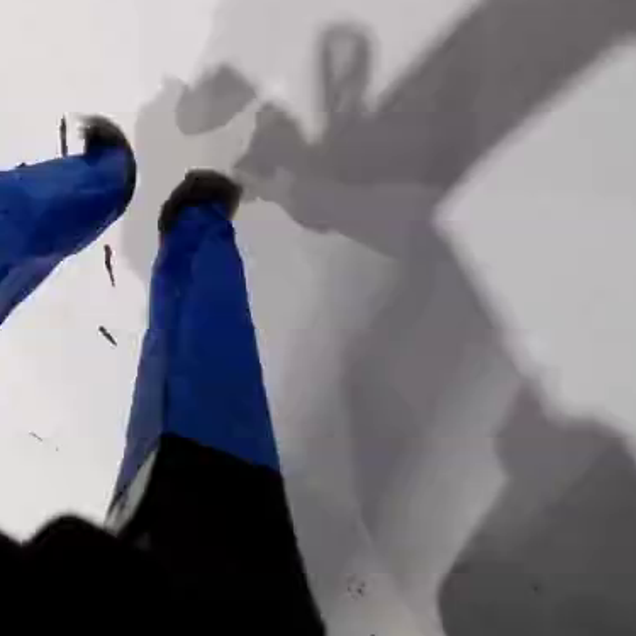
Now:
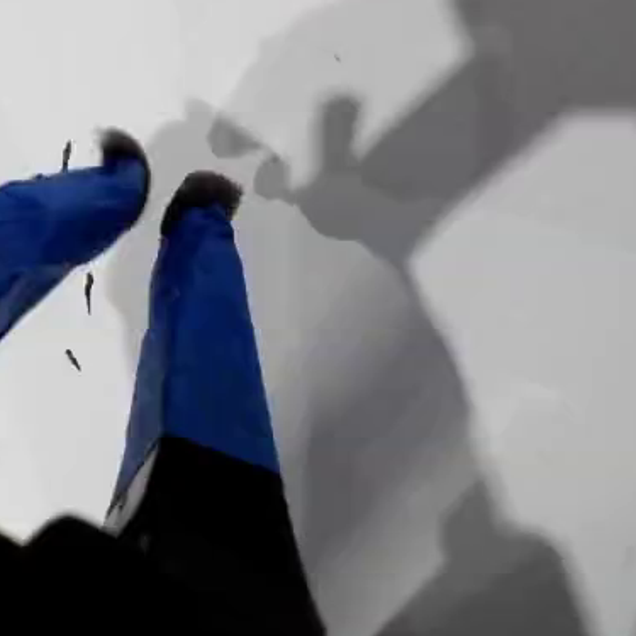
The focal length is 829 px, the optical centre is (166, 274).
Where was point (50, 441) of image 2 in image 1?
[101, 426]
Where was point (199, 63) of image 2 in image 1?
[166, 5]
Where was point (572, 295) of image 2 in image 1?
[584, 154]
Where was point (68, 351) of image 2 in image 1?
[101, 328]
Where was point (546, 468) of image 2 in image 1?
[595, 352]
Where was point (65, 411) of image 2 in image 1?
[109, 392]
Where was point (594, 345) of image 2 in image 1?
[618, 203]
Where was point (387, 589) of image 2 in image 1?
[453, 517]
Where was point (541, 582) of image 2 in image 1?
[614, 480]
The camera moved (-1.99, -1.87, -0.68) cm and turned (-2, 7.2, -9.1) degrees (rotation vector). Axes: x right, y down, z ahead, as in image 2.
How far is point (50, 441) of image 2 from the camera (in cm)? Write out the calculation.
In image 1: (101, 426)
Lens distortion: small
Without the rotation = (101, 426) rotated by (2, -7.2, 9.1) degrees = (-26, 378)
Disparity in x = -26 - 50 = -76 px
Pixels from centre = -26 - 166 = -192 px
Depth = (focal length * move right - pixels from centre * move ahead) / disparity = (829 * (-1.99) - (-192) * (-0.68)) / (-76) = (-1649.71 - 130.56) / (-76) = -1780.27 / (-76) = 23.4 cm
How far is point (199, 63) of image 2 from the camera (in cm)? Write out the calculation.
In image 1: (166, 5)
Lens distortion: small
Without the rotation = (166, 5) rotated by (2, -7.2, 9.1) degrees = (107, -34)
Disparity in y = -34 - 63 = -97 px
Pixels from centre = -34 - 274 = -308 px
Depth = (focal length * move down - pixels from centre * move ahead) / disparity = (829 * (-1.87) - (-308) * (-0.68)) / (-97) = (-1550.23 - 209.44) / (-97) = -1759.67 / (-97) = 18.1 cm
